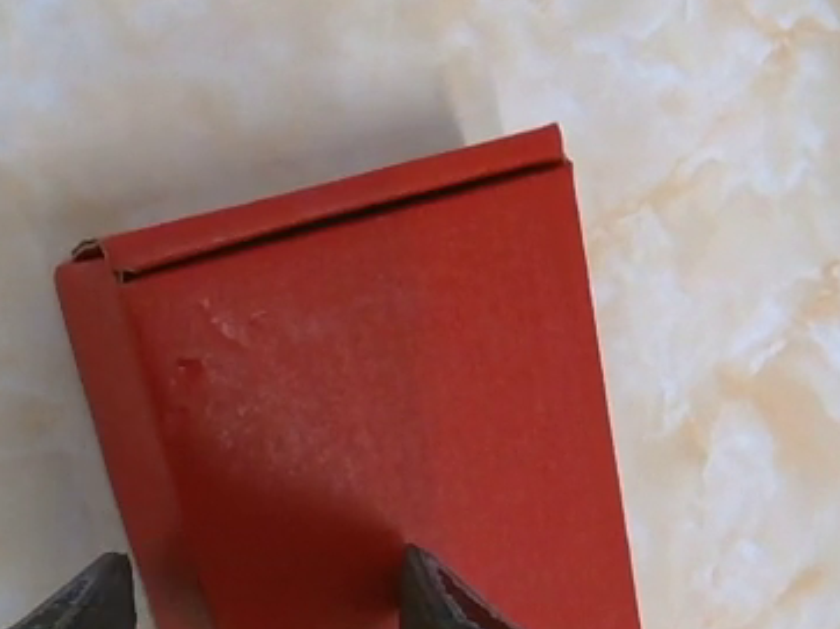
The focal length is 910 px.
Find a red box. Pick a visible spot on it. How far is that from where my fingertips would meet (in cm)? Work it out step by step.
Where the fingertips would meet: at (267, 567), depth ≈ 14.9 cm
Red box: at (339, 372), depth ≈ 13.6 cm
Ahead = object depth − fingertip depth = 13.6 − 14.9 = -1.3 cm
Right of the fingertips ≈ 1.1 cm
Down from the fingertips ≈ -3.1 cm
Straight-line distance = √(ahead² + right² + down²) = √((-1.3)² + 1.1² + (-3.1)²) = 3.5 cm
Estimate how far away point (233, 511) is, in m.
0.131
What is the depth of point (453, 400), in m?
0.146
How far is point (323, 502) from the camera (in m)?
0.138
